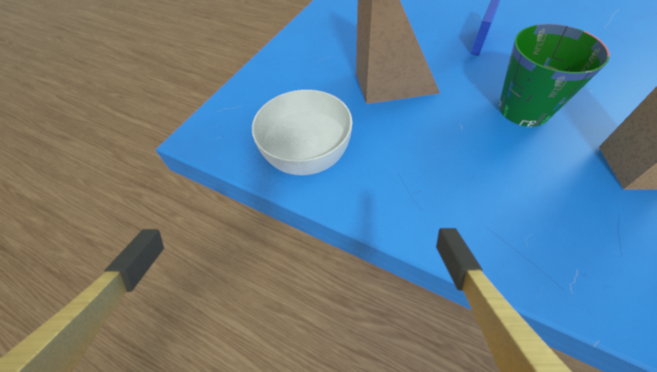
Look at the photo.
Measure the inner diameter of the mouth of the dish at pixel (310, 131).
7 cm
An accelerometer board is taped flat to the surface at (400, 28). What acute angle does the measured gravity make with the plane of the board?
0 deg
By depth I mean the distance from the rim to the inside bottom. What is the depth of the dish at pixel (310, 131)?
2 cm
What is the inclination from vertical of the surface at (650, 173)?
0 deg
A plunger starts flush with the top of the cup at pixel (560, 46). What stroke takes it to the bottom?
5 cm
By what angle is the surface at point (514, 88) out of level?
80 deg
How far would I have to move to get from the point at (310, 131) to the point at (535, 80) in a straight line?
16 cm
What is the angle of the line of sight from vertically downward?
35 deg
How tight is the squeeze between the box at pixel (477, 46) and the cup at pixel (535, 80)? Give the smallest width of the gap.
5 cm
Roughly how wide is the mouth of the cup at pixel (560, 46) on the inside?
6 cm
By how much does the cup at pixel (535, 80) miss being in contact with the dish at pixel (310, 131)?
12 cm
